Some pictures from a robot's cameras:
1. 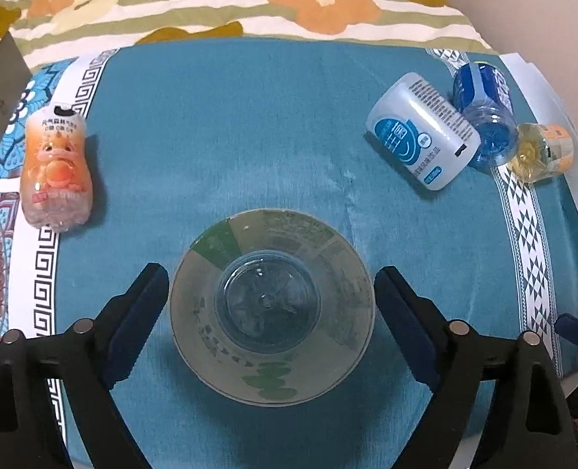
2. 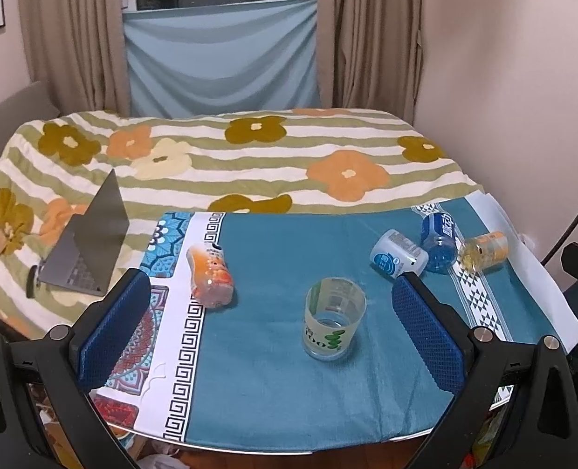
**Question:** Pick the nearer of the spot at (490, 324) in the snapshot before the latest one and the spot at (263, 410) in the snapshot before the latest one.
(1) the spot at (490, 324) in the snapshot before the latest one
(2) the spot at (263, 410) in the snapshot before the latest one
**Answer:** (2) the spot at (263, 410) in the snapshot before the latest one

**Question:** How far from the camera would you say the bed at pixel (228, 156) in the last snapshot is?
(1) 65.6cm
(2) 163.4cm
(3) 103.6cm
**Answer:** (3) 103.6cm

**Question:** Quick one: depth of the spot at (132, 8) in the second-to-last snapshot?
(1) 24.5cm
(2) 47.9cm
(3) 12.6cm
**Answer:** (2) 47.9cm

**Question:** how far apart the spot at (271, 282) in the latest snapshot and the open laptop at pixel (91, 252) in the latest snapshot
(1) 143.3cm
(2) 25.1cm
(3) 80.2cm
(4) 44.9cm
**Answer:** (4) 44.9cm

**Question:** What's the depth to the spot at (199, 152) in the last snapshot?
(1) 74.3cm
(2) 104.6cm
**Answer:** (2) 104.6cm

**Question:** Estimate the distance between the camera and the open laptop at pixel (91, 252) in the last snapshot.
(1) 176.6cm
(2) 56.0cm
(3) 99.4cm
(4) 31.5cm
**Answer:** (2) 56.0cm

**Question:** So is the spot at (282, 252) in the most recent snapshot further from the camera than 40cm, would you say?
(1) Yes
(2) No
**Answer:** (1) Yes

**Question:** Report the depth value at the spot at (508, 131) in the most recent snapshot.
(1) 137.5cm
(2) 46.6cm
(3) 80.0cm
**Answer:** (3) 80.0cm

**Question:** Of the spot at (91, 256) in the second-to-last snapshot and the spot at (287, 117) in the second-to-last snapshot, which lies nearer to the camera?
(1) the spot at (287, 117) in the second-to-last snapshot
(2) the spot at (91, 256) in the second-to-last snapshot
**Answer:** (2) the spot at (91, 256) in the second-to-last snapshot

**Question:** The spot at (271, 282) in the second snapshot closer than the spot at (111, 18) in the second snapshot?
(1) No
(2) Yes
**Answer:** (2) Yes

